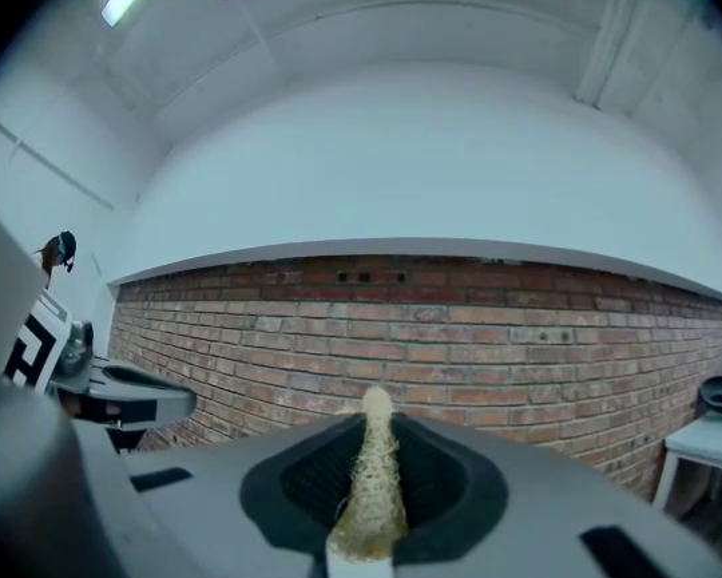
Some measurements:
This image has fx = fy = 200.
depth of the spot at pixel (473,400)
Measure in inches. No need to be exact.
18
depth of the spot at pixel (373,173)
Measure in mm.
620
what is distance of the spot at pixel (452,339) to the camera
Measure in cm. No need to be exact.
52
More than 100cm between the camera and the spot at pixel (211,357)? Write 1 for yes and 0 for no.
0
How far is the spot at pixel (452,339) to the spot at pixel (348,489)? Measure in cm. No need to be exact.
52
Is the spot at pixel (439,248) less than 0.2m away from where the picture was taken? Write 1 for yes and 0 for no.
0
